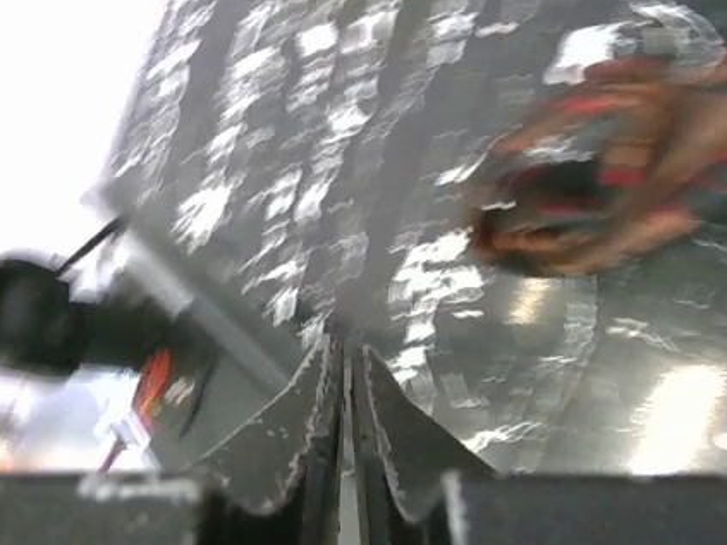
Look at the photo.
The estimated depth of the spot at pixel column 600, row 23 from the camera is 29.1 centimetres.
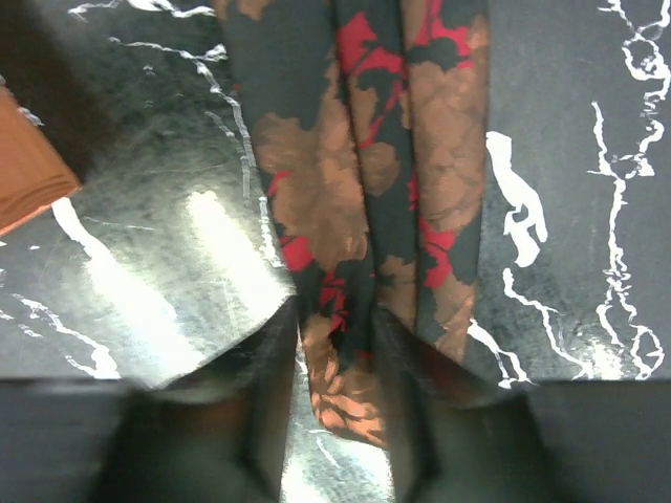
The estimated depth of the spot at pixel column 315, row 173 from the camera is 12.6 centimetres.
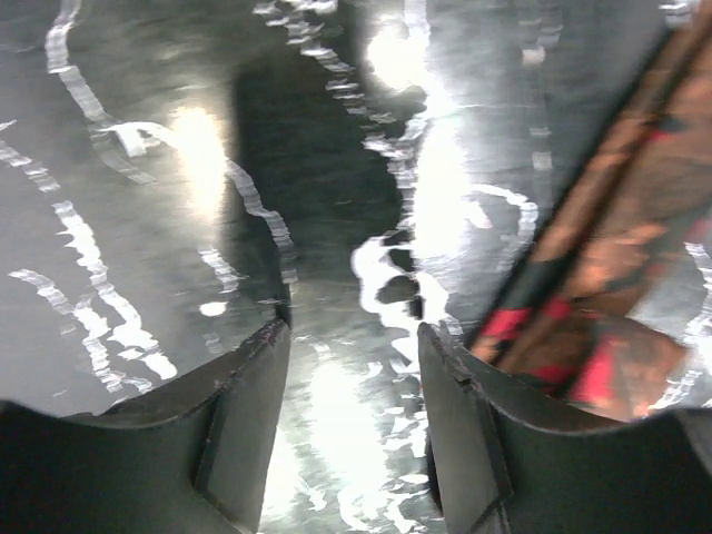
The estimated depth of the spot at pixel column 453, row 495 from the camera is 10.0 centimetres.
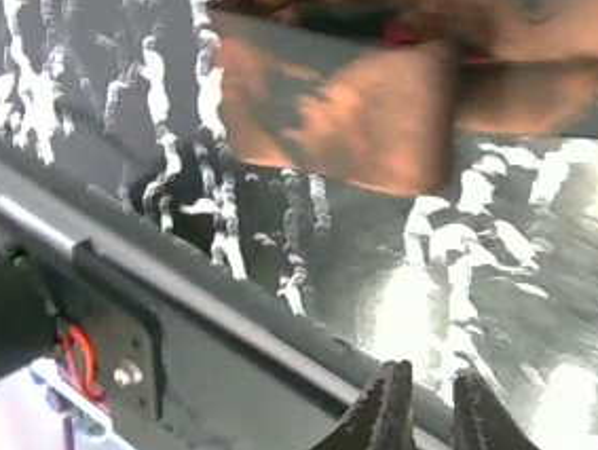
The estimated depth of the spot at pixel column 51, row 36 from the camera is 40.1 centimetres.
